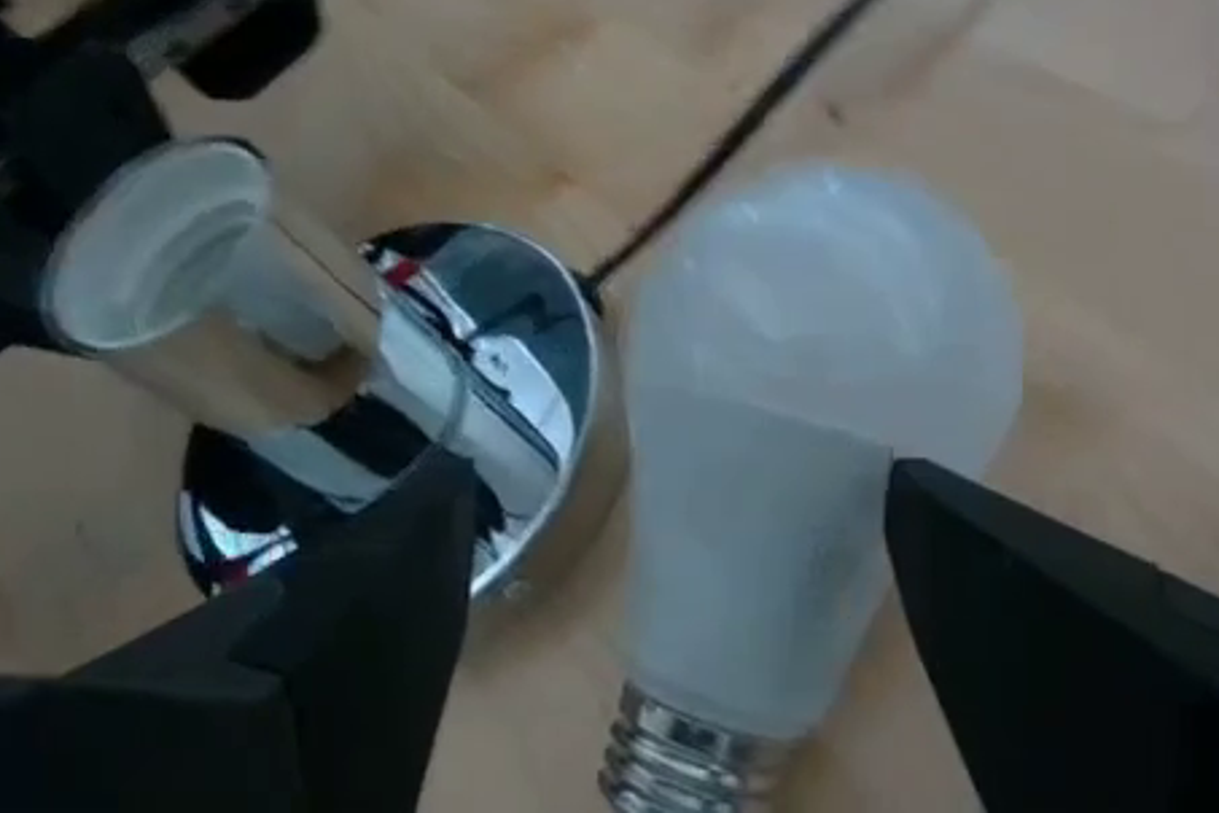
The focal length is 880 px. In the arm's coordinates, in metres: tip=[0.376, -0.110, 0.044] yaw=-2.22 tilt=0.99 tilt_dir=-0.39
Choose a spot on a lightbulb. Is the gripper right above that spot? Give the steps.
Lightbulb: pixel (811, 423)
Where the gripper would land: (739, 556)
Offset right in the image: about 0.014 m
Offset up in the image: about 0.016 m
Image right, in the arm's axes = (cos(yaw), sin(yaw)) = (cos(-2.22), sin(-2.22)) = (-0.605, -0.797)
Image up, in the arm's axes = (-sin(yaw), cos(yaw)) = (0.797, -0.605)
Move = offset right * image right + offset up * image up = 0.014 * (-0.605, -0.797) + 0.016 * (0.797, -0.605) = (0.004, -0.021) m
New position = tip + move = (0.376, -0.110) + (0.004, -0.021) = (0.380, -0.131) m
Distance to move = sqrt(0.004^2 + (-0.021)^2) = 0.021 m
Lined up (within 0.02 m)? 0.021 >= 0.02, so no
